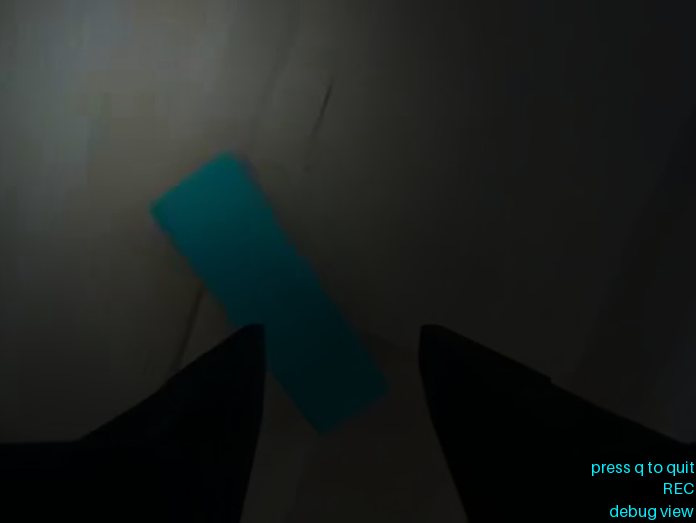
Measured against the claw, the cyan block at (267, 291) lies left.
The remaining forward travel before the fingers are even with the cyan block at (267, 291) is 1.5 centimetres.
